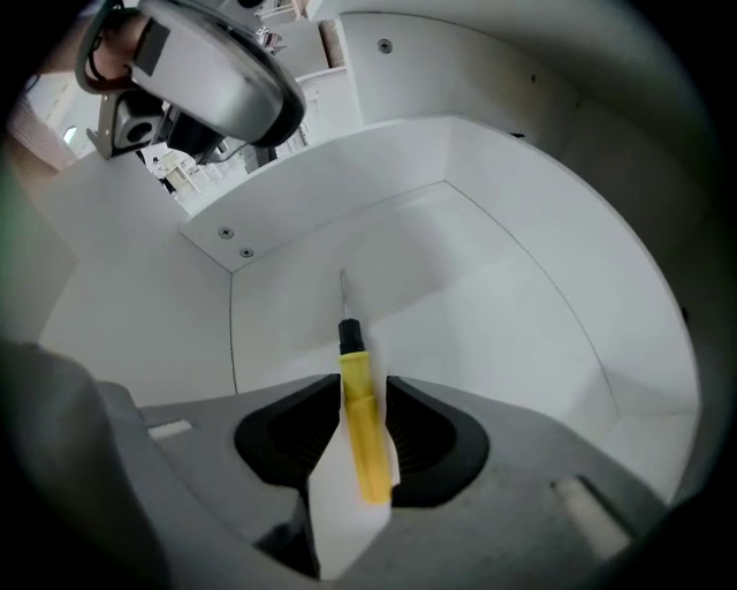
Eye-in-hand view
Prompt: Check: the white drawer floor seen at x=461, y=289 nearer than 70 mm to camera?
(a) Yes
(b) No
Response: b

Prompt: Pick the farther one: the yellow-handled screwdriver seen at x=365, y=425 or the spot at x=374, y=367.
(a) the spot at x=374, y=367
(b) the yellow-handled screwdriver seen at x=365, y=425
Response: a

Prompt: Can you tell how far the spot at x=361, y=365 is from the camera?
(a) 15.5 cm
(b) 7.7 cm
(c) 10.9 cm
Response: c

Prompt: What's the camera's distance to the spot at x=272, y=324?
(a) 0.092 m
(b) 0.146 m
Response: b

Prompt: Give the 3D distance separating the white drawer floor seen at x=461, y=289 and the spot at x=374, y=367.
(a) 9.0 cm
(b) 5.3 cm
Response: a

